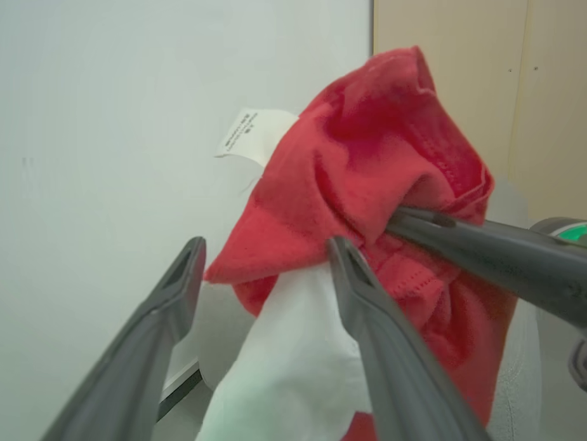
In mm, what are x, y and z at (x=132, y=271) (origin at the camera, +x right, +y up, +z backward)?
(-303, -97, -562)

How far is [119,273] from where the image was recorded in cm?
53.8

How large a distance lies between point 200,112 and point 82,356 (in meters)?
0.518

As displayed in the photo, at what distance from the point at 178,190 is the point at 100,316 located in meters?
0.276

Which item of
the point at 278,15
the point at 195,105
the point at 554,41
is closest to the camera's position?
the point at 195,105

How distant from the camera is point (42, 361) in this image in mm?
439

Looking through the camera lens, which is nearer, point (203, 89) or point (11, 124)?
point (11, 124)

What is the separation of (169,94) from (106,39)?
14.3 cm

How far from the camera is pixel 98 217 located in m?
0.489

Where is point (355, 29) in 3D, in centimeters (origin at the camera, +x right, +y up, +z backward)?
(24.6, 76.1, -123.6)

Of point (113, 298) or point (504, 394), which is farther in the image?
point (113, 298)

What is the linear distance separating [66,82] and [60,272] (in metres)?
0.290

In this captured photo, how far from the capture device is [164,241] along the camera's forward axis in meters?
0.617

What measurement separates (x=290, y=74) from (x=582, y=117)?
3.338ft

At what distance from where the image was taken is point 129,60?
49.4 cm

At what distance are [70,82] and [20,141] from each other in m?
0.115

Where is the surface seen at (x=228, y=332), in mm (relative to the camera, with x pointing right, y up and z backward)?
(-111, -194, -531)

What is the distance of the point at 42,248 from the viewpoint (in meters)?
0.421

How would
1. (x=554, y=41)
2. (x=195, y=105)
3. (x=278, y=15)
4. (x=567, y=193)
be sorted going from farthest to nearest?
(x=567, y=193) > (x=554, y=41) > (x=278, y=15) > (x=195, y=105)

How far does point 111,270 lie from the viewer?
1.713 ft

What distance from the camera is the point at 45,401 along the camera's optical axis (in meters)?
0.447

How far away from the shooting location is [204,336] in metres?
0.566
